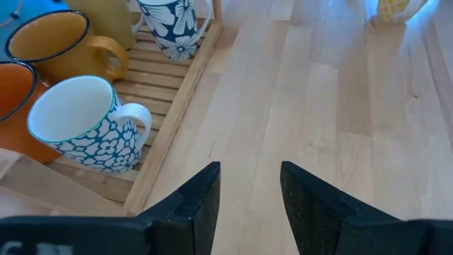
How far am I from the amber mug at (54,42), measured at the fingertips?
Approximately 39.1 cm.

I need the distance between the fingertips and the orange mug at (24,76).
roughly 32.2 cm

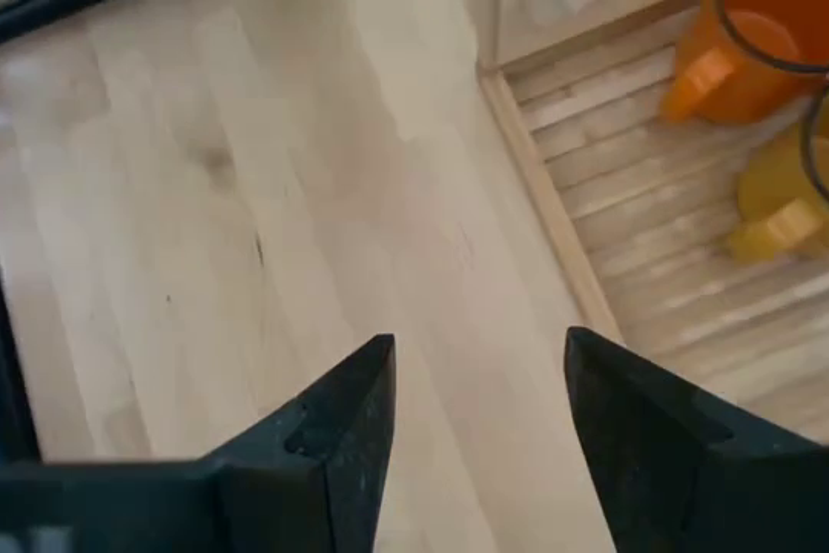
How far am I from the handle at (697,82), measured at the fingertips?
Approximately 31.2 cm.

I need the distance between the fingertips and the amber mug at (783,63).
roughly 31.9 cm

